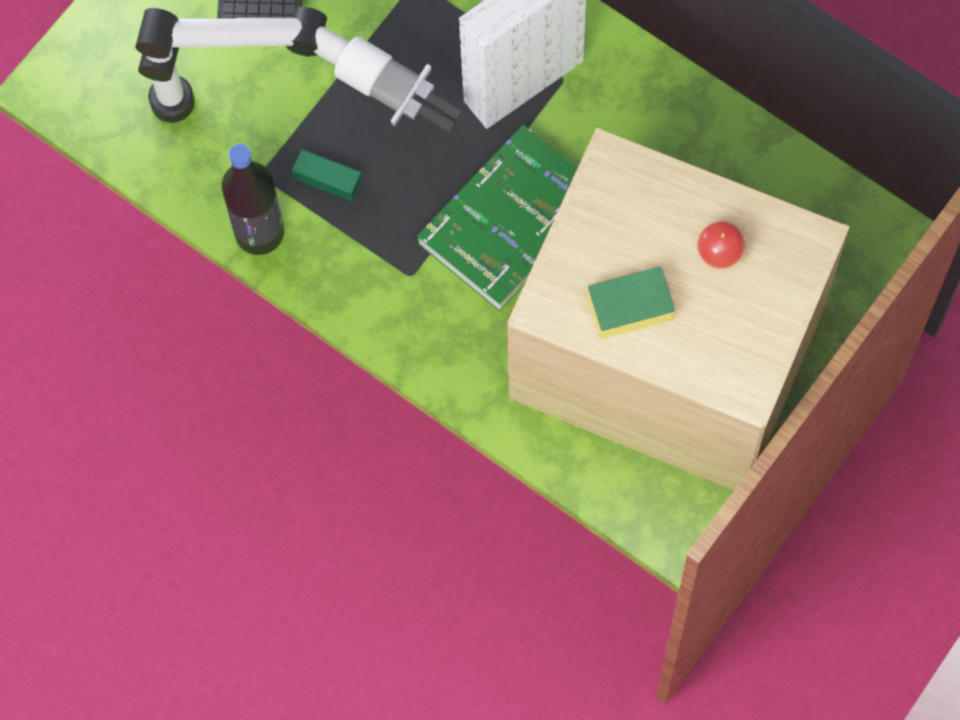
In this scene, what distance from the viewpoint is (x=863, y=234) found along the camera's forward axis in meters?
4.136

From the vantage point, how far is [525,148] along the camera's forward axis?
4154 millimetres

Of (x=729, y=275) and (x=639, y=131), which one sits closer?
(x=729, y=275)

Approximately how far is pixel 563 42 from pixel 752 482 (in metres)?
0.769

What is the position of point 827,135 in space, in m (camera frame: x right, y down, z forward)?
(0.559, -0.361, 4.426)

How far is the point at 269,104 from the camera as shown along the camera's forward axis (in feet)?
13.845

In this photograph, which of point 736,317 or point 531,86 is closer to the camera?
point 736,317

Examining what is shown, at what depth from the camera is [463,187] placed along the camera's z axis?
13.571ft

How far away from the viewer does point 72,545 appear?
4.744 m

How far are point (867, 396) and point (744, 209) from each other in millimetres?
709

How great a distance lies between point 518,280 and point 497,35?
382 mm

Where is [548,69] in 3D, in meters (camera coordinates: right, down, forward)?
(0.104, -0.440, 4.162)

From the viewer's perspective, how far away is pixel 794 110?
4.429 m

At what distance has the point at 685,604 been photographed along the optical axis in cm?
397.3

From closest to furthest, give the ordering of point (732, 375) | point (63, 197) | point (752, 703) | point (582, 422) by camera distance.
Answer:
1. point (732, 375)
2. point (582, 422)
3. point (752, 703)
4. point (63, 197)

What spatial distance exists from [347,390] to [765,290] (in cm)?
124.1

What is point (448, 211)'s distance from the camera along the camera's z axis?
4.123 metres
